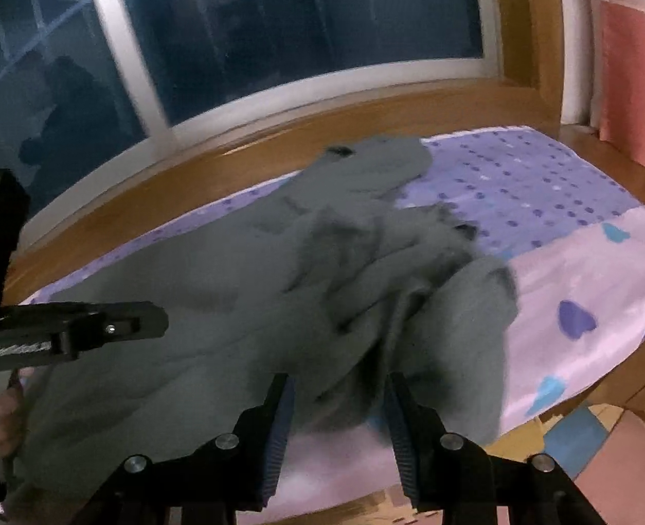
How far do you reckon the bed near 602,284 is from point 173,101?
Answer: about 26.7 inches
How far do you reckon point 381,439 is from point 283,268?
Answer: about 8.1 inches
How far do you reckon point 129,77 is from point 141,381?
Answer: about 19.7 inches
